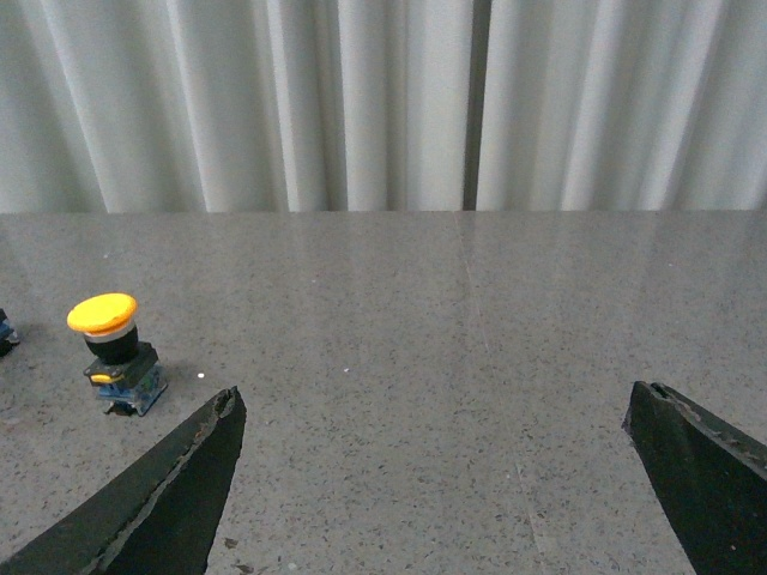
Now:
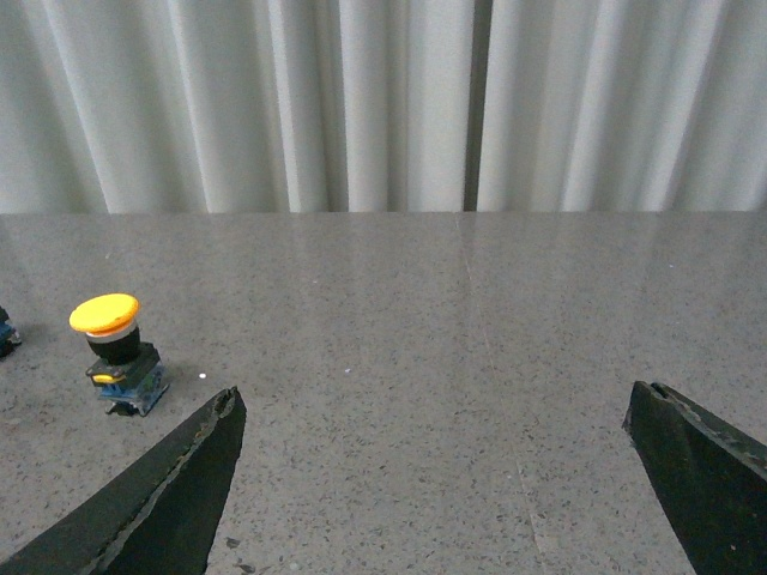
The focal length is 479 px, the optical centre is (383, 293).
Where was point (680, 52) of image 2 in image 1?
[679, 50]
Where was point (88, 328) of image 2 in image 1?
[86, 328]
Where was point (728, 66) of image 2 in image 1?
[727, 65]
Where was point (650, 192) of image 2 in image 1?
[649, 191]
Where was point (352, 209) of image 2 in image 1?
[352, 208]
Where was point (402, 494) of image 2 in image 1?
[400, 493]
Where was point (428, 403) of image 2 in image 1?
[427, 402]
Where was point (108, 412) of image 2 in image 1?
[106, 412]
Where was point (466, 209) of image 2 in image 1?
[466, 208]
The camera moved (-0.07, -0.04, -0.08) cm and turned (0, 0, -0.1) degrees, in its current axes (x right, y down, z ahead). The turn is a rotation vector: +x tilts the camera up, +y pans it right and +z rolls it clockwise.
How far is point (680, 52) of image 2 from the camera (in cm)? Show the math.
In image 1: (679, 50)
Lens distortion: small
Without the rotation = (679, 50) rotated by (0, 0, 0.1) degrees = (679, 51)
Shift in x = 679 - 680 = -1 px, too small to triangulate
Depth by eye ≈ 57.8 cm
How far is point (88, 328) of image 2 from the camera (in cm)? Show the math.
In image 1: (86, 328)
Lens distortion: small
Without the rotation = (86, 328) rotated by (0, 0, 0.1) degrees = (86, 327)
Shift in x = 86 - 88 = -2 px, too small to triangulate
Depth by eye ≈ 28.3 cm
